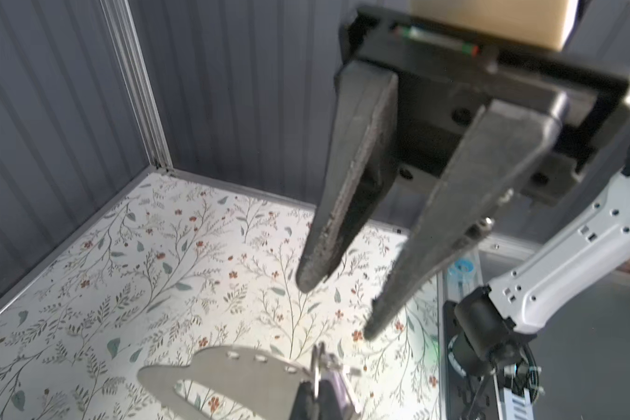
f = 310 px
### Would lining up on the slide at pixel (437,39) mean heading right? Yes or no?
Yes.

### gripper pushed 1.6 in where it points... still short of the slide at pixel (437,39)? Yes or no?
Yes.

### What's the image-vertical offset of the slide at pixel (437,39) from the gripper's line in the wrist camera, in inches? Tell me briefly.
Looks like 3.6 in up.

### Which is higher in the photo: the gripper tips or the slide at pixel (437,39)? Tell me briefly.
The slide at pixel (437,39) is higher in the photo.

